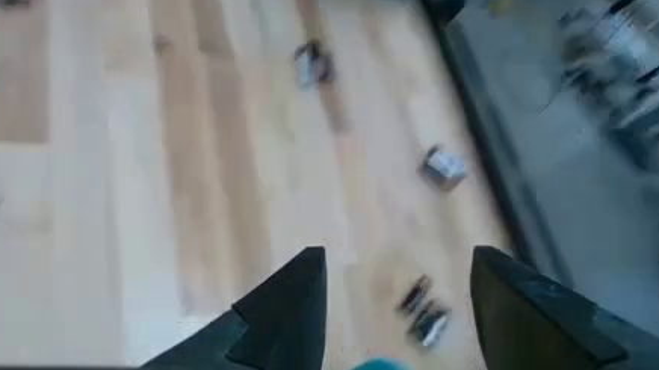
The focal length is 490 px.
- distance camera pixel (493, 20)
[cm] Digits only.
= 263.6
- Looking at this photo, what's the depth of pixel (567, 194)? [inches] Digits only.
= 88.4
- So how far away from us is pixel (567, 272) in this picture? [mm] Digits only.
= 1982
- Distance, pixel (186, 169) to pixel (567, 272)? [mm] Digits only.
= 1947
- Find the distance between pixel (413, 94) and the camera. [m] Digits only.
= 0.634
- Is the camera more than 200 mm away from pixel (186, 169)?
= yes
